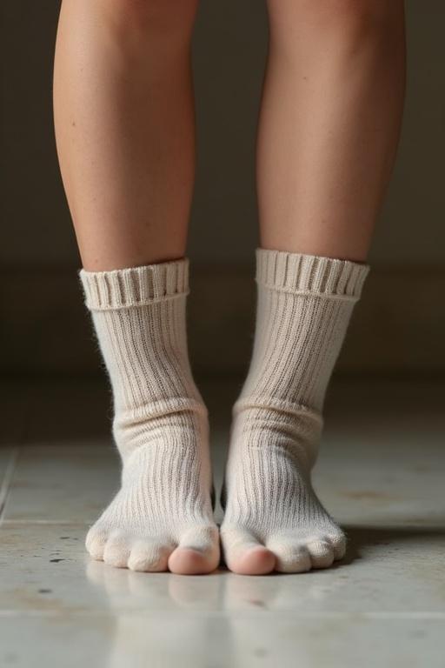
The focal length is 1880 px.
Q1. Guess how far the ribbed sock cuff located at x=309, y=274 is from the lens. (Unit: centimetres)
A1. 161.0

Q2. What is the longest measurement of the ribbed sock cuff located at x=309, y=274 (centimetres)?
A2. 9.3

